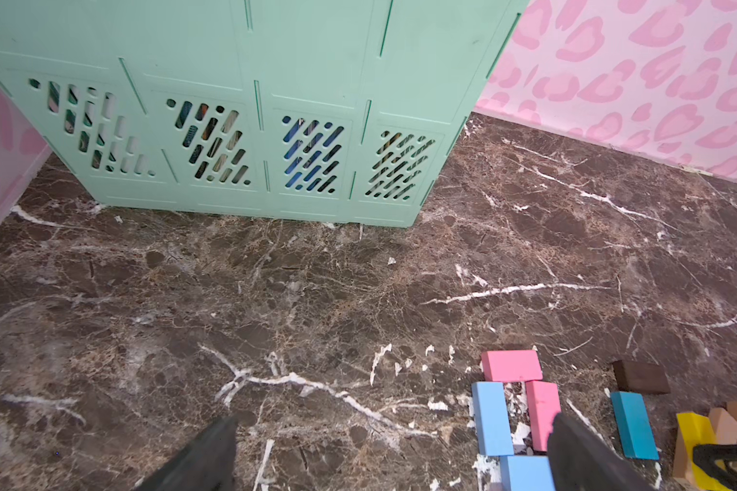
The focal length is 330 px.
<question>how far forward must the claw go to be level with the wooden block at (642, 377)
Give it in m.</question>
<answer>0.214 metres.</answer>
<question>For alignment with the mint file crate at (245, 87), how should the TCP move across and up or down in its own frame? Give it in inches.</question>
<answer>Left by 4.2 inches / up by 3.1 inches.</answer>
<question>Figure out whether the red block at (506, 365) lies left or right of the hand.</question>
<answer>Right.</answer>
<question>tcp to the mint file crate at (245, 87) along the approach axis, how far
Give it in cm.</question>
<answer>19.2 centimetres.</answer>
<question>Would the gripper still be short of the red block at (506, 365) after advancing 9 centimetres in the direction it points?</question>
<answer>Yes.</answer>
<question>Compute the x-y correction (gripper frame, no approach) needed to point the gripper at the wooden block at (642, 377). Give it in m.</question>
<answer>Right by 0.291 metres / down by 0.210 metres.</answer>
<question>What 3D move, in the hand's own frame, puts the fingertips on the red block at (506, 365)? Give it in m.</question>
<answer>Right by 0.117 metres / down by 0.167 metres / forward by 0.189 metres.</answer>
